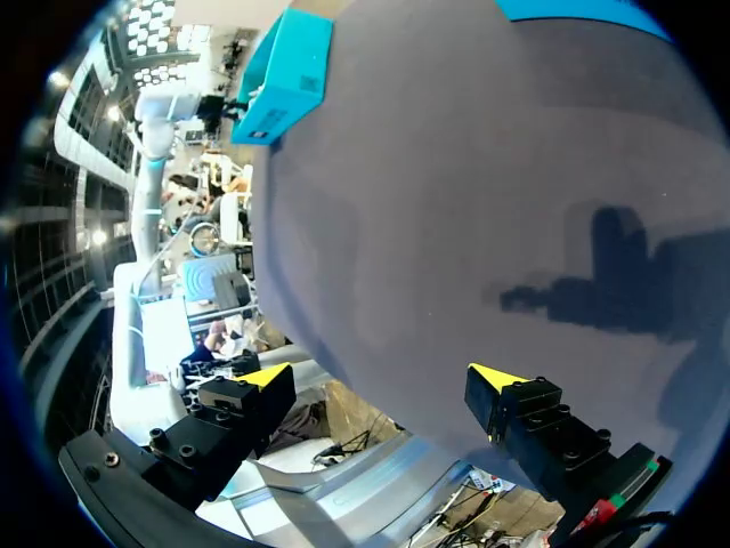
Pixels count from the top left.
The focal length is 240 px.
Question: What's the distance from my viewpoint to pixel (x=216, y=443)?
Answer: 4.5cm

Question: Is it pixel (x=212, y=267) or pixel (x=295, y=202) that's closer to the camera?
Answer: Pixel (x=295, y=202)

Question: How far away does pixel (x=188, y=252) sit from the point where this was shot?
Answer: 259.3cm

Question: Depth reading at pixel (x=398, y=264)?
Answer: 33.6cm

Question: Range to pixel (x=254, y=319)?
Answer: 393.2cm

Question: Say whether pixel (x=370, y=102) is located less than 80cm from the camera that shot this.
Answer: Yes

